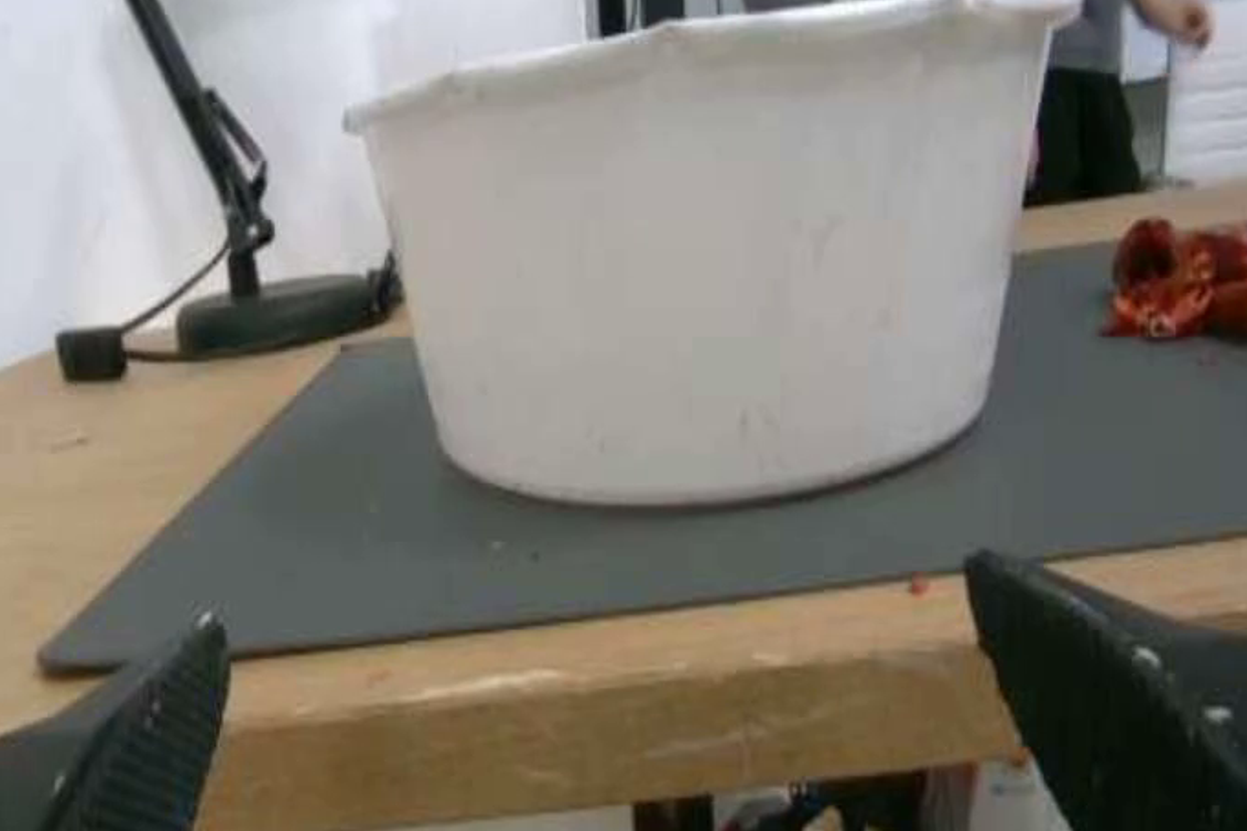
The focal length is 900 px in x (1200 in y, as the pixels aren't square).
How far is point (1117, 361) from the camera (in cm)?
32.9
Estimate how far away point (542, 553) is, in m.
0.228
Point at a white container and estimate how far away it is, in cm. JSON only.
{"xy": [709, 246], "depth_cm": 22.3}
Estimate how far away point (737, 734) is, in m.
0.165
